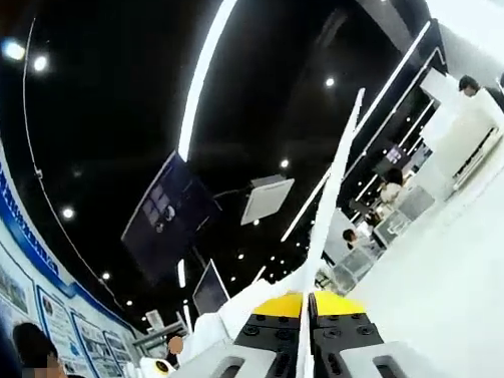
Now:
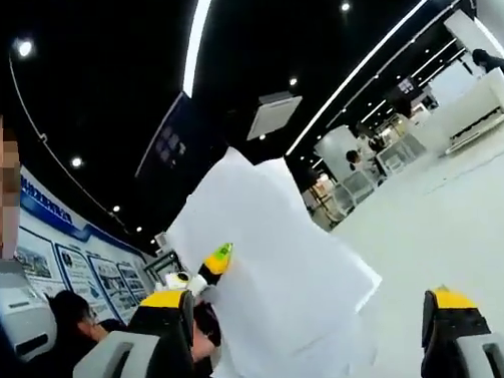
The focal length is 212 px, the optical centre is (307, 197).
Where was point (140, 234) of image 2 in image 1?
[131, 308]
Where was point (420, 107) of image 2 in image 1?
[410, 174]
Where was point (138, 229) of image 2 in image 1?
[129, 302]
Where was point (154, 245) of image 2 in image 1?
[145, 322]
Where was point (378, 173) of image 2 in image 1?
[377, 248]
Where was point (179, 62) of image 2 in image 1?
[175, 136]
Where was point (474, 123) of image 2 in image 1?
[473, 154]
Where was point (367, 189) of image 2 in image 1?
[367, 266]
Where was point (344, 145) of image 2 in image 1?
[338, 228]
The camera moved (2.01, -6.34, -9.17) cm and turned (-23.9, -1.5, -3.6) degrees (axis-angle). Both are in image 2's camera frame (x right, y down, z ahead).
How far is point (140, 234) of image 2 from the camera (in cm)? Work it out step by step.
Match in image 1: (131, 308)
Lens distortion: too large to triangulate
Depth by eye ≈ 397.7 cm
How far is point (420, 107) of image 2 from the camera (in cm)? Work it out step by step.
Match in image 1: (410, 174)
Lens distortion: too large to triangulate
Depth by eye ≈ 265.4 cm
